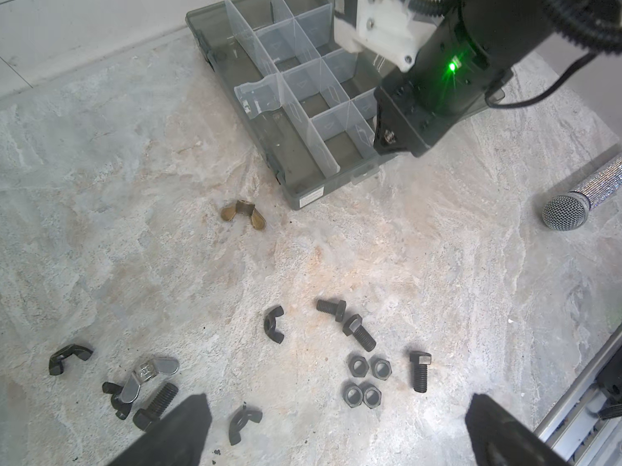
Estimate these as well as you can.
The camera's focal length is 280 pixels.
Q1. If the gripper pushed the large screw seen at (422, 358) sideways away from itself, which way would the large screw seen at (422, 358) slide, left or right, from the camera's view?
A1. right

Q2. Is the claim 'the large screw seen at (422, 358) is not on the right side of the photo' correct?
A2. no

